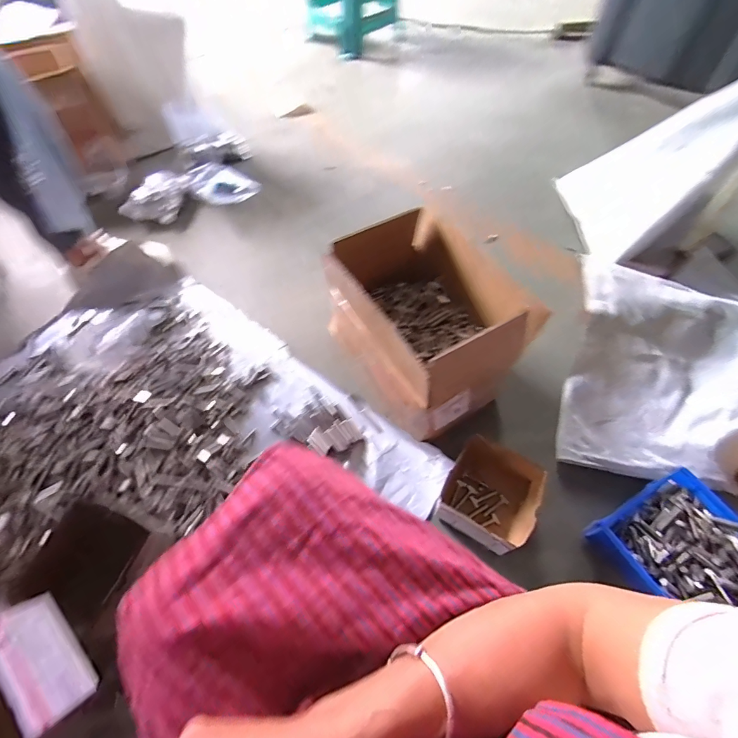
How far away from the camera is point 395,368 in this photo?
68.0cm

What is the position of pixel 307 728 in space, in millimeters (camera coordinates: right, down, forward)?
(-39, 226, 247)

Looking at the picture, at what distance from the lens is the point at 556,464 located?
77.6cm

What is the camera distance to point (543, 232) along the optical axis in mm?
1319

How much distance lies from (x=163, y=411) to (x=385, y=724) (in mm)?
656

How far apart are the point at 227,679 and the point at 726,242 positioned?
4.617ft

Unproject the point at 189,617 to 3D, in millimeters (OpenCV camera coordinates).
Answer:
(-139, 193, 305)

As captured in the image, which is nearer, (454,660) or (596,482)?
(454,660)

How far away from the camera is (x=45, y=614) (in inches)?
18.78

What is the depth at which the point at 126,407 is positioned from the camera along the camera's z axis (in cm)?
76.4

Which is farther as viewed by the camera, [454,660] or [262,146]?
[262,146]

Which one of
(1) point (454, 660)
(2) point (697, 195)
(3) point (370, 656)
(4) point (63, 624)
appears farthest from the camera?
(2) point (697, 195)

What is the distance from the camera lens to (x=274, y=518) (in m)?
0.35

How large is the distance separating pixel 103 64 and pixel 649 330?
167.2 centimetres

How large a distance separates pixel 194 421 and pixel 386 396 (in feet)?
1.24

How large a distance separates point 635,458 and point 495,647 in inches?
24.98

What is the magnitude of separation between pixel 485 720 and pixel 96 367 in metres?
0.93

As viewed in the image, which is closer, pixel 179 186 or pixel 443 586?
pixel 443 586

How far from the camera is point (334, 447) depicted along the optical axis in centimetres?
76.7

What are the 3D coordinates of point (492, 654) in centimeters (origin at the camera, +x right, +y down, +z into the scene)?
(8.6, 20.0, 27.5)

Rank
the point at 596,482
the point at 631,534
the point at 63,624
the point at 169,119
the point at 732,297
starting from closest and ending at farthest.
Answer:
the point at 63,624 < the point at 631,534 < the point at 596,482 < the point at 732,297 < the point at 169,119

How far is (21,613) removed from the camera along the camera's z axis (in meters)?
0.46

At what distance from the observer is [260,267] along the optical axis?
1196 mm
